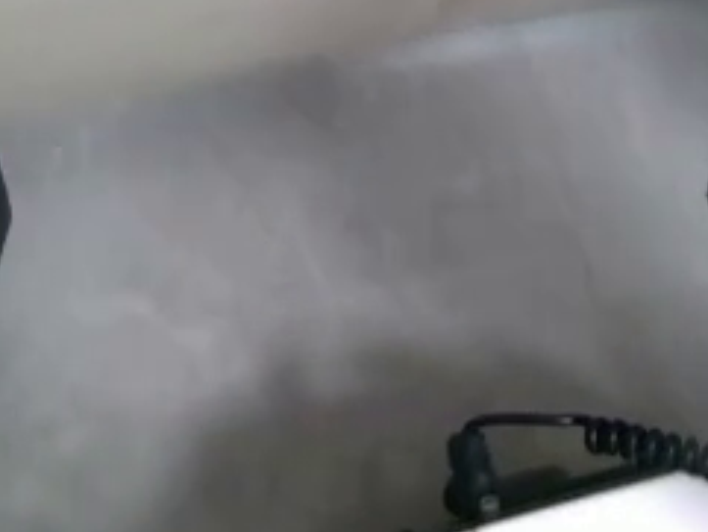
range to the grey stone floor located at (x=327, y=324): 78.3 cm
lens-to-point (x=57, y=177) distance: 76.7 cm
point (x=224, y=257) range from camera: 78.0 cm
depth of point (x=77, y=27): 58.3 cm
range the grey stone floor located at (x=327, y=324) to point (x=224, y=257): 10.0 cm
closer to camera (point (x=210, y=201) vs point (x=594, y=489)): point (x=594, y=489)
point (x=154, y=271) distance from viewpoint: 76.8 cm
